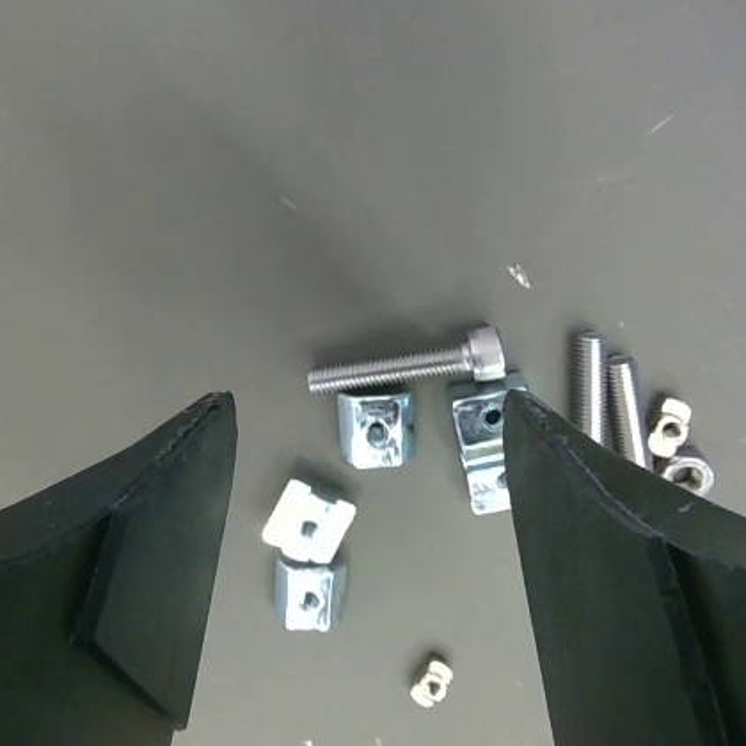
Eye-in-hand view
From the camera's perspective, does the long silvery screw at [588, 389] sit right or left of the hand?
right
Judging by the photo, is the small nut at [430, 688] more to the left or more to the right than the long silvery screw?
left
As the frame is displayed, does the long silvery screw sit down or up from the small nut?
up
